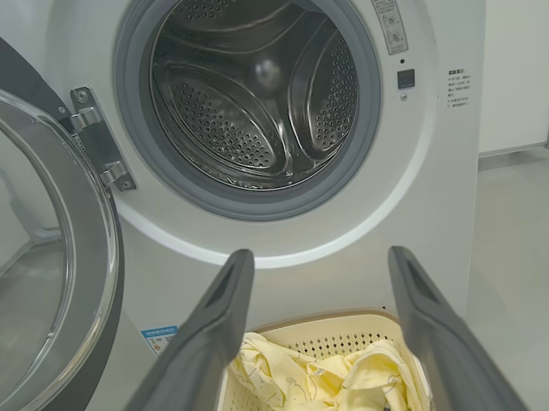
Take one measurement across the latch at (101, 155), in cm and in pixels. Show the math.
Physical size ≈ 13.6 cm
Endpoints: (70, 93), (119, 190)
Apparent size = √((119 − 70)² + (190 − 93)²) = 109 px
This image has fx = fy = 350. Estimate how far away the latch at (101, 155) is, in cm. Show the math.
Distance from the camera = focal length × physical size ÷ apparent size = 350 × 13.6 ÷ 109 = 43.7 cm
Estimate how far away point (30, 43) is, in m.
0.39
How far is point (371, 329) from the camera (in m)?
0.55
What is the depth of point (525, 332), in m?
0.63
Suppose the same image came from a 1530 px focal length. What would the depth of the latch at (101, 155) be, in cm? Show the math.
Distance from the camera = focal length × physical size ÷ apparent size = 1530 × 13.6 ÷ 109 = 190.9 cm
